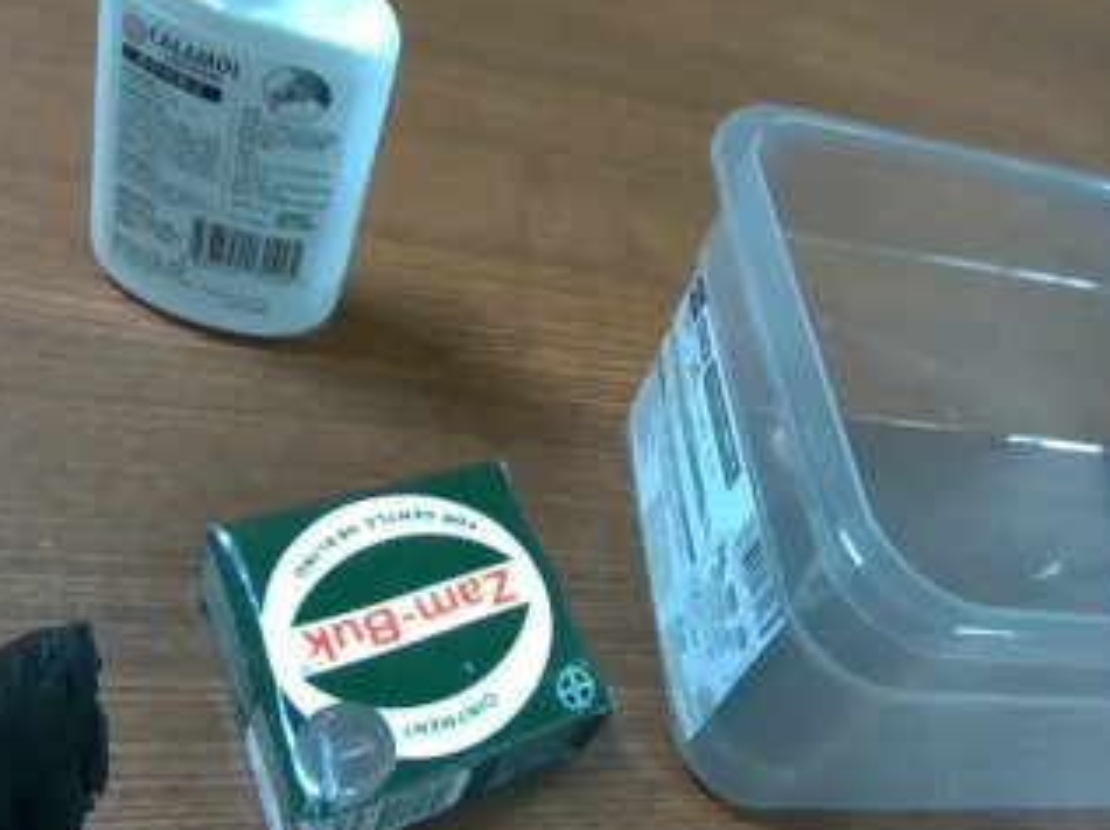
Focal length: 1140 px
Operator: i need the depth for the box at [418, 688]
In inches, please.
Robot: roughly 8.3 inches
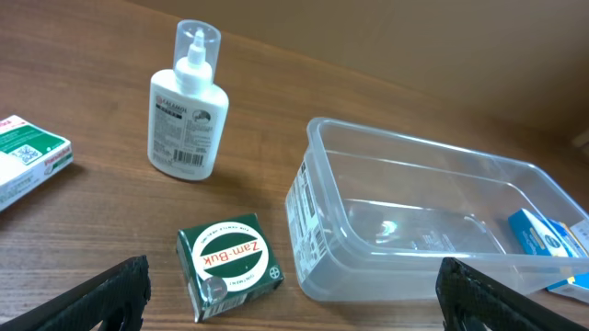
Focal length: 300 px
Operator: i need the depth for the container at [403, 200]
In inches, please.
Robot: roughly 14.2 inches
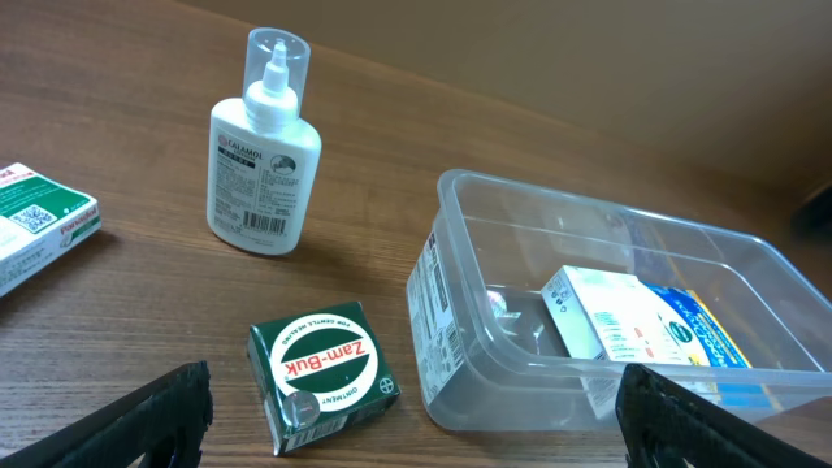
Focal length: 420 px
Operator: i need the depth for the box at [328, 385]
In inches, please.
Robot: roughly 8.3 inches
